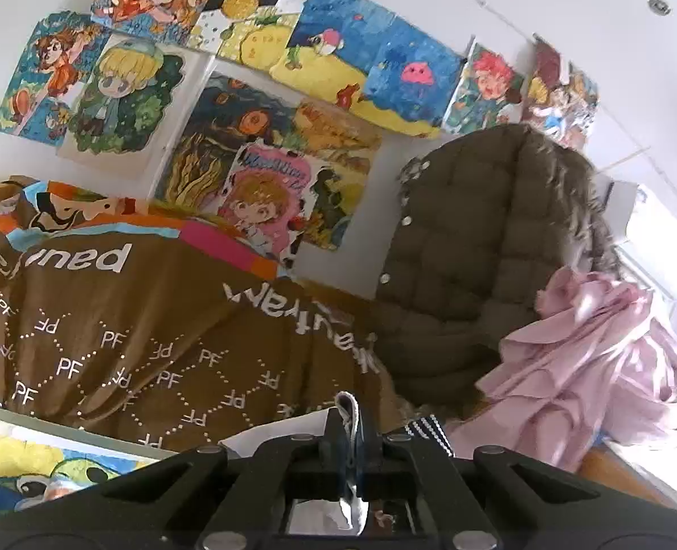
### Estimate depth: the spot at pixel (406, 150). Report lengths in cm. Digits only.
122.4

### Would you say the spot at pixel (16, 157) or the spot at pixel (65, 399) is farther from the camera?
spot at pixel (16, 157)

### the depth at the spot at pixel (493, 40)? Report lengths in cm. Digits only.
123.7

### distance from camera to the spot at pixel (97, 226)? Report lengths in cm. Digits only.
70.4

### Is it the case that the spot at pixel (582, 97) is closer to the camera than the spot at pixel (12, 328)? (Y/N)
N

